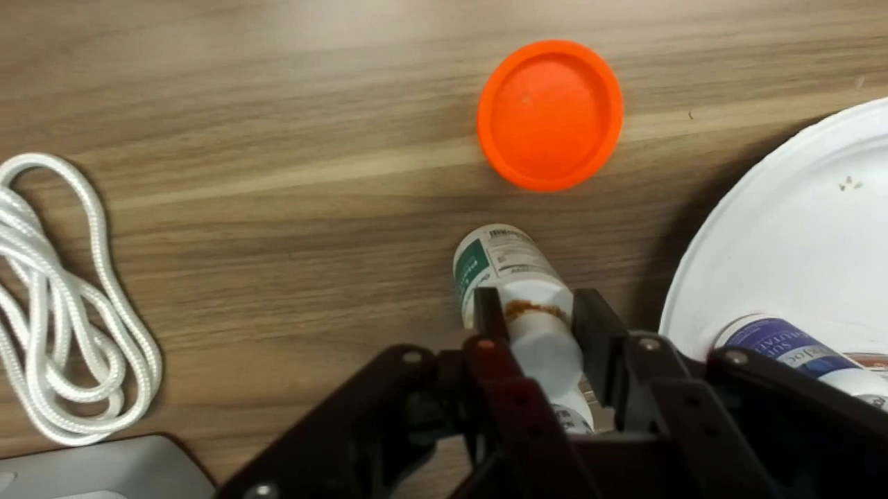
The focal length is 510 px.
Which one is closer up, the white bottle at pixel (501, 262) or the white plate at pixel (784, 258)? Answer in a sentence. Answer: In the comparison between the white bottle at pixel (501, 262) and the white plate at pixel (784, 258), the closer to the camera is the white bottle.
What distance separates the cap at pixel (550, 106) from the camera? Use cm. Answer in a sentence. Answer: From the look of it, the cap at pixel (550, 106) is 17.8 centimetres from the camera.
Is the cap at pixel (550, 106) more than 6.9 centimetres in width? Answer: No.
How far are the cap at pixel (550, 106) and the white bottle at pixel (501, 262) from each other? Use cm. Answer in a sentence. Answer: The distance separating the cap at pixel (550, 106) and the white bottle at pixel (501, 262) is roughly 5.9 centimetres.
